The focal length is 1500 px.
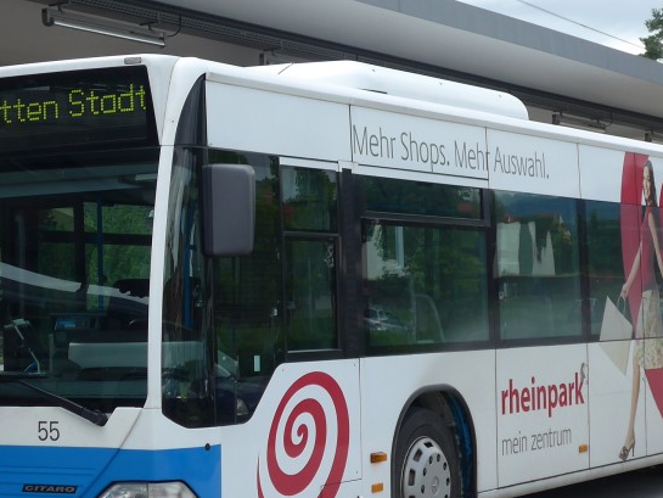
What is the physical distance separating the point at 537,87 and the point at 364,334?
37.8ft

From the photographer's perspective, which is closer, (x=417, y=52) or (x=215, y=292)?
(x=215, y=292)

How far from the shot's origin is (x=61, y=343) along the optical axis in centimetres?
812

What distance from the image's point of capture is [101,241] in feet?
26.4

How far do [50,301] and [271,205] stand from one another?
1.38 metres

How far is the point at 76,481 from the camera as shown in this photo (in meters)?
7.99

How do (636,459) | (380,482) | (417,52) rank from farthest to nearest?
1. (417,52)
2. (636,459)
3. (380,482)

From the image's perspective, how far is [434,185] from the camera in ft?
33.3

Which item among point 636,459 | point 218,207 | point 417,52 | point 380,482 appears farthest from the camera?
point 417,52

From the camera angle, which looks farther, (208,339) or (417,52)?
(417,52)

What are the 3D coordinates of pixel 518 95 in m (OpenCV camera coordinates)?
(2.56, -2.09, 20.48)

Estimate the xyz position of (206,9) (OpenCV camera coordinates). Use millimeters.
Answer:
(-1210, -2315, 14426)

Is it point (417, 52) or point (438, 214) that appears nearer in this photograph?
point (438, 214)

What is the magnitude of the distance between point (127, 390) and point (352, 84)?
3.07 metres

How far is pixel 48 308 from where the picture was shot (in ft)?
26.8

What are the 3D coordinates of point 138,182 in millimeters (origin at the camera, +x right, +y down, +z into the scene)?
(-1037, -359, 8026)

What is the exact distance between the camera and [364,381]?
30.2ft

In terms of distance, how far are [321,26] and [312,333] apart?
7.20 m

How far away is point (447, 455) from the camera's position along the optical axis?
10.1m

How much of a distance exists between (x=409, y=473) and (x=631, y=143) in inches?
189

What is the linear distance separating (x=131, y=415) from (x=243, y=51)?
9711mm

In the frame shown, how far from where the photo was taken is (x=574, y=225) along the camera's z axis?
11865 mm

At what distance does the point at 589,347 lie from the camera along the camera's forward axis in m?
11.9
